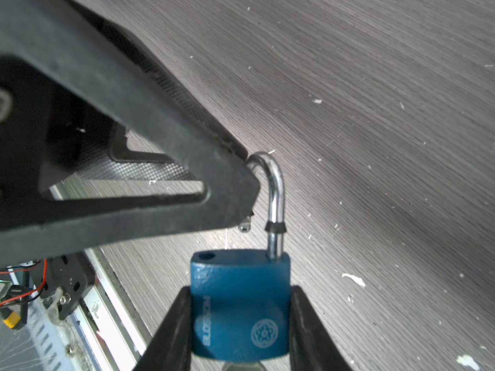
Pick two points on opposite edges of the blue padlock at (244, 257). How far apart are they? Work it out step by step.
Actual size: about 3.5 cm
Opposite edges: (192, 258), (289, 257)
Apparent size = sqrt((289 - 192)^2 + (258 - 257)^2) = 97 px
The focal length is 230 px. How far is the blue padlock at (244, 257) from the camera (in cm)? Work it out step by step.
Distance = focal length * actual size / apparent size = 230 * 3.5 / 97 = 8.3 cm
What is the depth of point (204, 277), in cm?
8.1
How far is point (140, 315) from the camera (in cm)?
23.7
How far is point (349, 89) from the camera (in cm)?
19.3
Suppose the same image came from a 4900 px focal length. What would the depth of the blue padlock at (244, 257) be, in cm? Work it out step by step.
Distance = focal length * actual size / apparent size = 4900 * 3.5 / 97 = 176.8 cm
